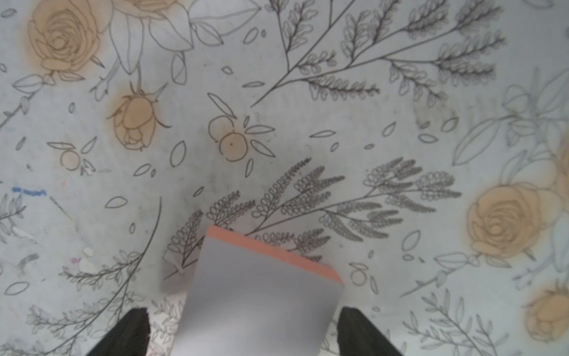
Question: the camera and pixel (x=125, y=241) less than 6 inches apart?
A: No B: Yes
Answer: B

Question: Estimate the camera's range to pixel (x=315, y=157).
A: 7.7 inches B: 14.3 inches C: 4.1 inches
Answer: C

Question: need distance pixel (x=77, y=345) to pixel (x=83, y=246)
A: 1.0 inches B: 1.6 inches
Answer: B

